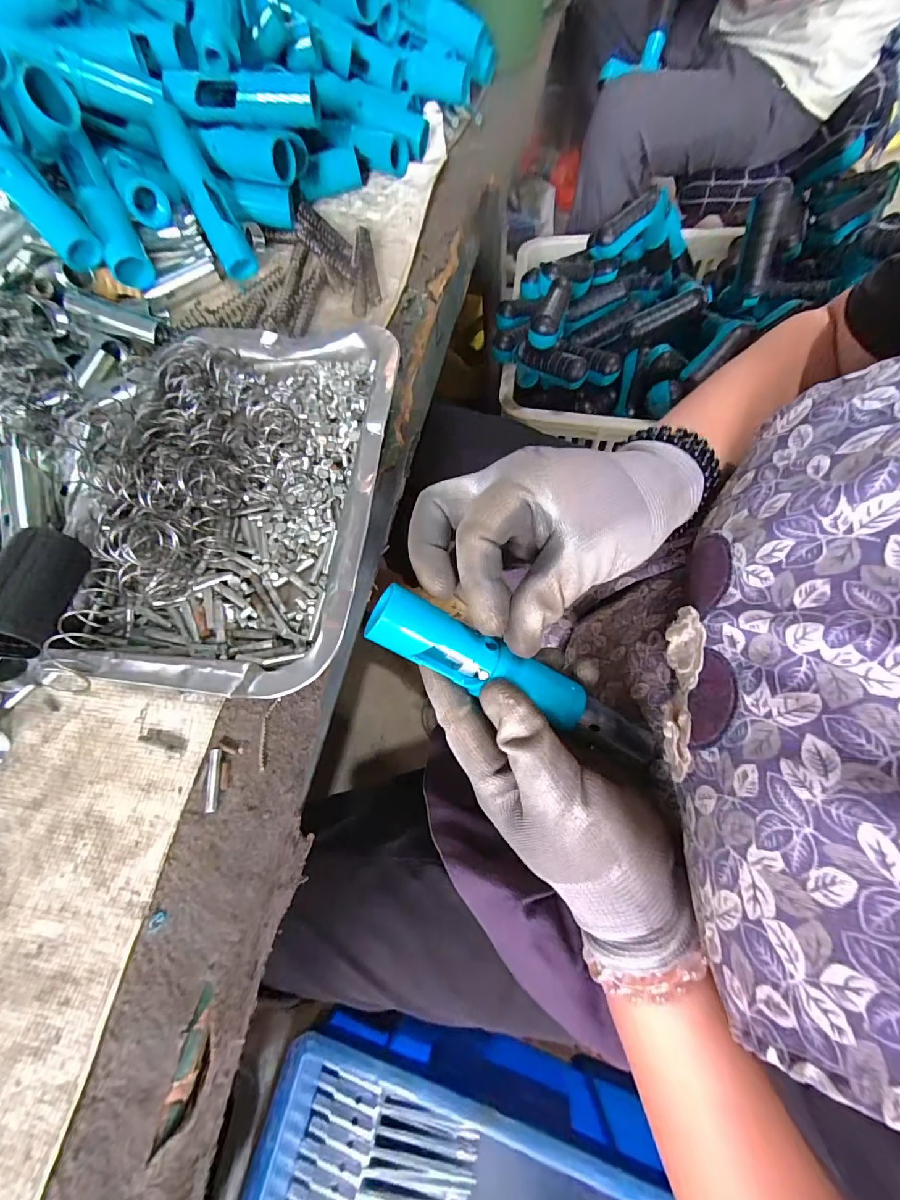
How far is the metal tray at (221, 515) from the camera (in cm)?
26.4
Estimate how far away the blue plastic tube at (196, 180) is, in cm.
35.8
